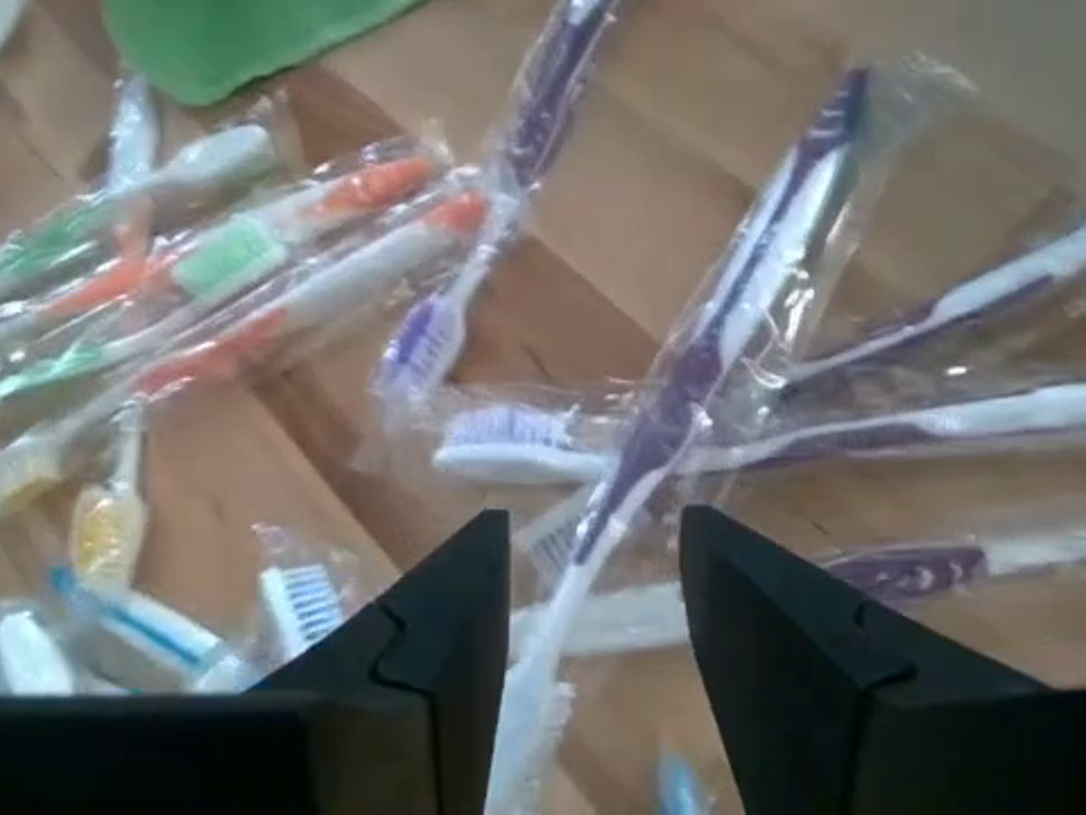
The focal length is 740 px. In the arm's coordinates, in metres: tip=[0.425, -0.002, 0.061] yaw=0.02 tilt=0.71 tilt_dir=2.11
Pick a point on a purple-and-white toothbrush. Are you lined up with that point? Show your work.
Purple-and-white toothbrush: pixel (670, 431)
Spot straight below the gripper: (693, 552)
Error right in the image ≈ -0.001 m
Error up in the image ≈ 0.026 m
Image right, in the arm's axes = (cos(yaw), sin(yaw)) = (cos(0.02), sin(0.02)) = (1.000, 0.020)
Image up, in the arm's axes = (-sin(yaw), cos(yaw)) = (-0.020, 1.000)
Move = error right · image right + error up · image up = -0.001 · (1.000, 0.020) + 0.026 · (-0.020, 1.000) = (-0.002, 0.026) m
New position = tip + move = (0.425, -0.002) + (-0.002, 0.026) = (0.423, 0.024) m
Distance to move = √((-0.002)² + 0.026²) = 0.026 m
Lined up (within 0.02 m)? 0.026 ≥ 0.02, so no
